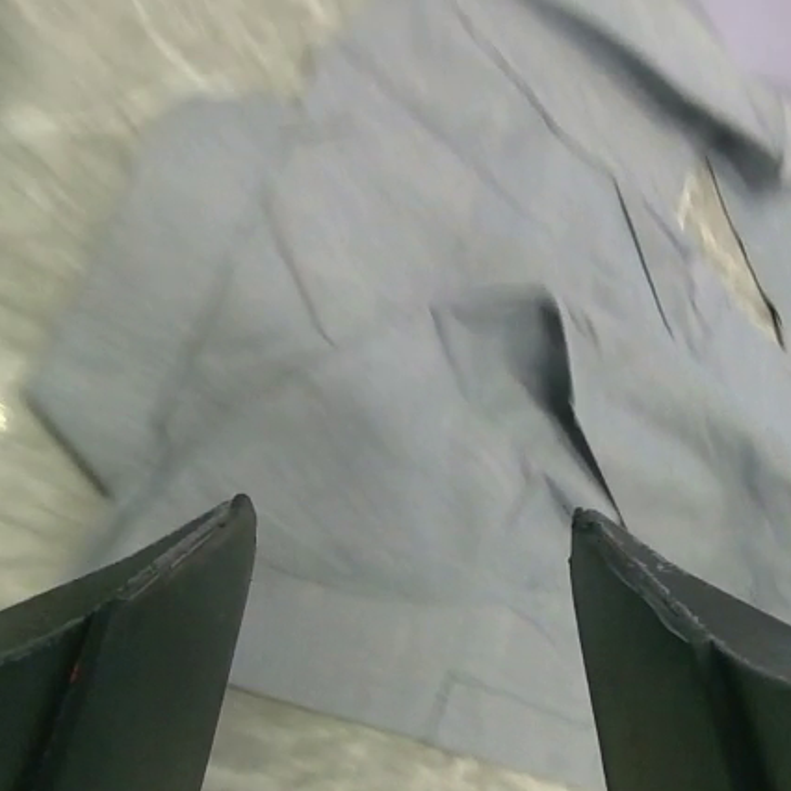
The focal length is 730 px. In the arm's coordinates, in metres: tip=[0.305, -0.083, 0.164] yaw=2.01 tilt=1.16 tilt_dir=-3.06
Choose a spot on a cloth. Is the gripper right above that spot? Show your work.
Cloth: at (407, 309)
Going straight down, the gripper lands at: (166, 529)
Error right in the picture: about 0.095 m
Error up in the picture: about 0.100 m
Picture right, in the arm's axes = (cos(yaw), sin(yaw)) = (cos(2.01), sin(2.01)) = (-0.425, 0.905)
Picture up, in the arm's axes = (-sin(yaw), cos(yaw)) = (-0.905, -0.425)
Move = error right * picture right + error up * picture up = 0.095 * (-0.425, 0.905) + 0.100 * (-0.905, -0.425) = (-0.131, 0.043) m
New position = tip + move = (0.305, -0.083) + (-0.131, 0.043) = (0.174, -0.040) m
Distance to move = sqrt((-0.131)^2 + 0.043^2) = 0.138 m
Lined up (within 0.02 m)? 0.138 >= 0.02, so no
